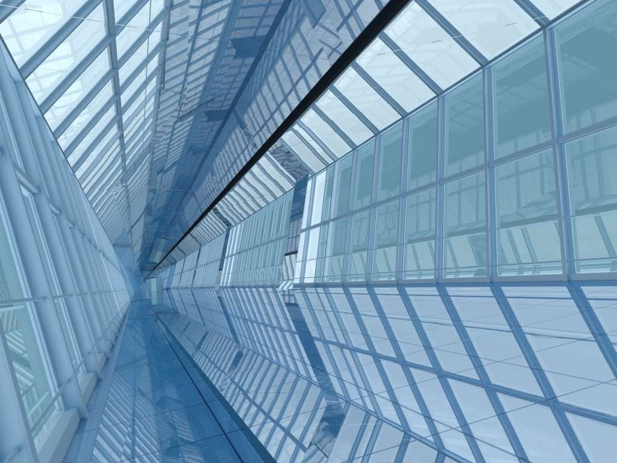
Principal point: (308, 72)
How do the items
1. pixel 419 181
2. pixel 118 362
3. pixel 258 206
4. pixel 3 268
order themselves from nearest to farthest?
pixel 118 362, pixel 3 268, pixel 258 206, pixel 419 181

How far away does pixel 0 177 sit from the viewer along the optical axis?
4.49m

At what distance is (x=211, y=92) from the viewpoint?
349 inches

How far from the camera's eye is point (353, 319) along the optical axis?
7.53 meters

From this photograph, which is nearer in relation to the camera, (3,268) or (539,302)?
(539,302)

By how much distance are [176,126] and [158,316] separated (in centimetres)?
846

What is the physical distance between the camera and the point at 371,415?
2.99 meters

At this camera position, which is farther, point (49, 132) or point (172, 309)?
point (172, 309)

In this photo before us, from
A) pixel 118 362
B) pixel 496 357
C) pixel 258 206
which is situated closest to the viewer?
pixel 496 357

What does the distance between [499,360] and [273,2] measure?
13.7ft

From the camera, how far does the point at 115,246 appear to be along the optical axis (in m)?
17.5

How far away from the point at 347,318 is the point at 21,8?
6316 mm

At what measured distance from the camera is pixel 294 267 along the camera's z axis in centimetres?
1912

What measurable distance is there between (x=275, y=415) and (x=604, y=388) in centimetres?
196

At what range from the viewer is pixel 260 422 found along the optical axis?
3187 millimetres

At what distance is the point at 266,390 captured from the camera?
4.02 m

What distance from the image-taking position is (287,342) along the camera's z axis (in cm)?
634

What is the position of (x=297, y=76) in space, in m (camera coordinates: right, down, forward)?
(-0.18, 0.07, 8.11)

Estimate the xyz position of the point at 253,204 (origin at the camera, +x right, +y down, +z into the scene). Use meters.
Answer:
(-2.94, 7.04, 27.17)

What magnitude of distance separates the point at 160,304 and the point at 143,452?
80.6 feet

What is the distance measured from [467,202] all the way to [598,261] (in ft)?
41.9

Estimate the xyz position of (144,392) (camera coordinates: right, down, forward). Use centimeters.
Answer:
(-149, 293, 466)
